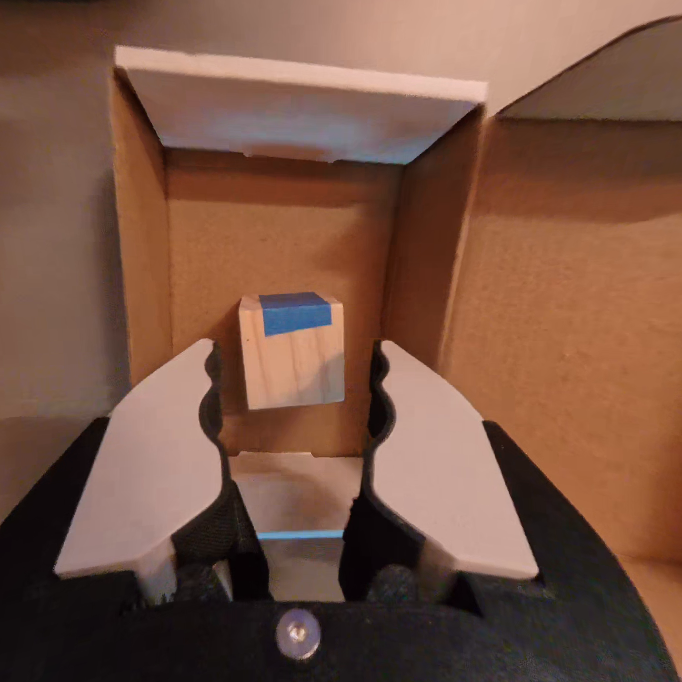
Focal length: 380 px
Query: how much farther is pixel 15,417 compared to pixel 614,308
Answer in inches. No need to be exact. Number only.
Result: 1
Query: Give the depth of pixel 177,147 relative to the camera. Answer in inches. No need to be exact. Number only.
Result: 6
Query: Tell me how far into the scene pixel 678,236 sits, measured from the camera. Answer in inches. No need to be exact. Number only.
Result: 5
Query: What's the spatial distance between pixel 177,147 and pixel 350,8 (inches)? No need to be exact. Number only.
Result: 3
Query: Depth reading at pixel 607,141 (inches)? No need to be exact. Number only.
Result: 5
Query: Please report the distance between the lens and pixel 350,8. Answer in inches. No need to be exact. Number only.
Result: 6
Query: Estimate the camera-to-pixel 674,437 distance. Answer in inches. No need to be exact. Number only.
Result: 6
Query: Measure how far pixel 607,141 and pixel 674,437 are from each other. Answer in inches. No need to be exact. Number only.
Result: 4
